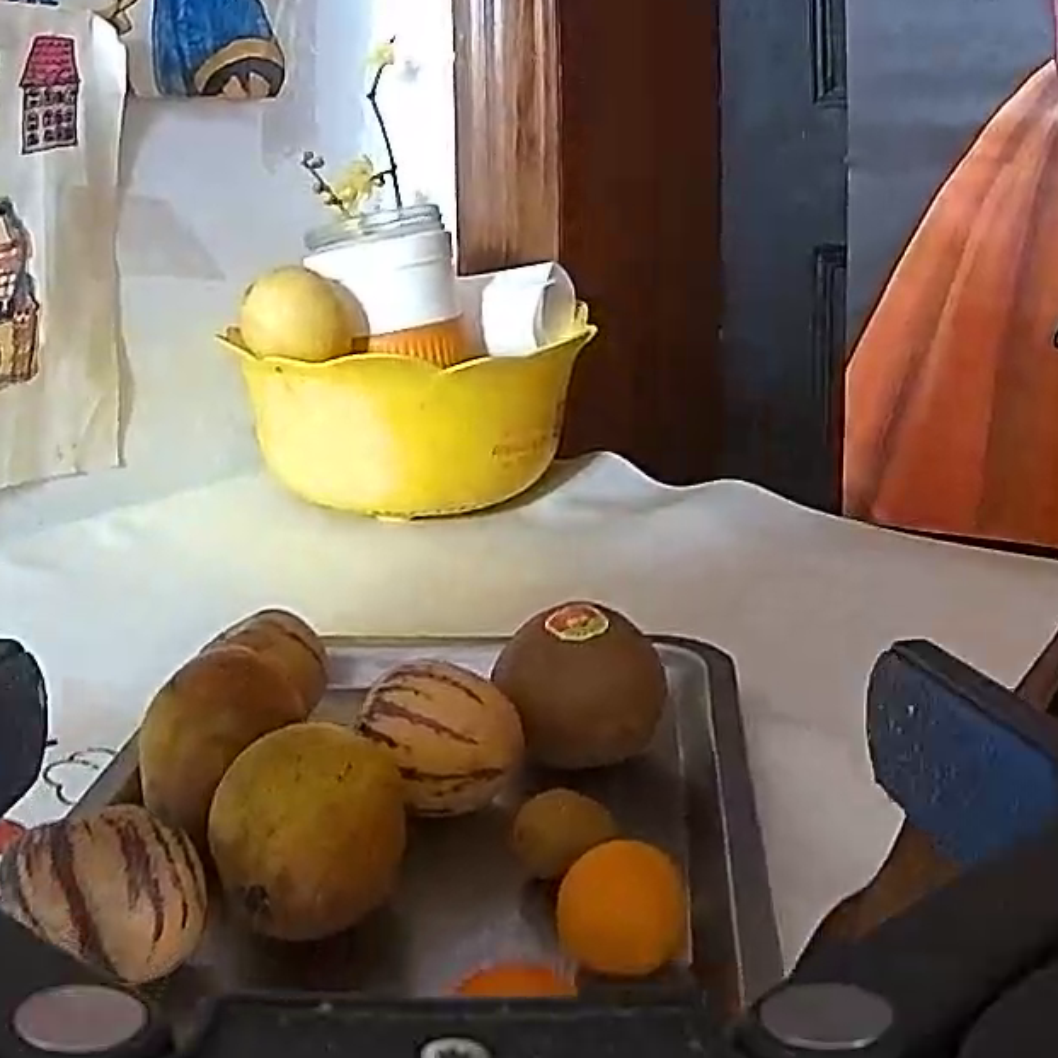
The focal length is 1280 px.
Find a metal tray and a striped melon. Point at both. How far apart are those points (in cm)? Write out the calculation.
Metal tray: pixel (464, 903), depth ≈ 33.3 cm
Striped melon: pixel (455, 735), depth ≈ 36.7 cm
Difference across the image ≈ 4.1 cm
Depth difference = 36.7 - 33.3 = 3.4 cm
Total distance = √(difference across the image² + depth difference²) = √(4.1² + 3.4²) = 5.3 cm
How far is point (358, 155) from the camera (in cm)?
79.8
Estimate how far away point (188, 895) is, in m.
0.293
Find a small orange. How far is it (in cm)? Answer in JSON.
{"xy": [626, 897], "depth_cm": 28.8}
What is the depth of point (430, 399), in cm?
64.5
